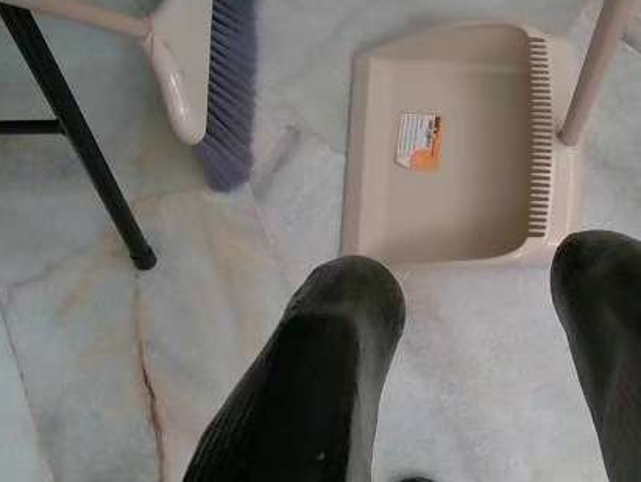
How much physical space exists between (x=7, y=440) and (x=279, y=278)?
350mm

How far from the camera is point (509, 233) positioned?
2.100 feet

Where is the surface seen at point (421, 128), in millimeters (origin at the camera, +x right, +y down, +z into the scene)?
(114, -124, 694)

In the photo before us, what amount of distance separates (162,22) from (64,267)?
1.018 feet

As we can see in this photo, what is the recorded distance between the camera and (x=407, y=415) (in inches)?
25.45

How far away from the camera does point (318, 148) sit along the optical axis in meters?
0.722

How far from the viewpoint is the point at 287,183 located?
2.365ft

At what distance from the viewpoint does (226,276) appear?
0.712 meters

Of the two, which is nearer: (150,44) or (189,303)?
(150,44)

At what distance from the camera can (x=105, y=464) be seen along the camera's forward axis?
692mm

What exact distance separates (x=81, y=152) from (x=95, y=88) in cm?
22.9

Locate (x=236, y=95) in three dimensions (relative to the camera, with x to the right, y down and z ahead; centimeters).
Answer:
(-9.2, -16.1, 71.7)

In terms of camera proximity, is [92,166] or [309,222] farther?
[309,222]

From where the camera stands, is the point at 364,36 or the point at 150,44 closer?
the point at 150,44

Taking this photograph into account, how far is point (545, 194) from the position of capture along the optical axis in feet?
1.894

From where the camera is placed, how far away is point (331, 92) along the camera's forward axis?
73.4cm

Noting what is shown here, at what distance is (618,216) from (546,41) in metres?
0.201

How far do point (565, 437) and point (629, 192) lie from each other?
10.63 inches

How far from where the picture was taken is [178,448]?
681mm

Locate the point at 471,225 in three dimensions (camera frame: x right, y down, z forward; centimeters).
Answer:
(16.2, -1.6, 65.9)

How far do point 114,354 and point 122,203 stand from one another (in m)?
0.177
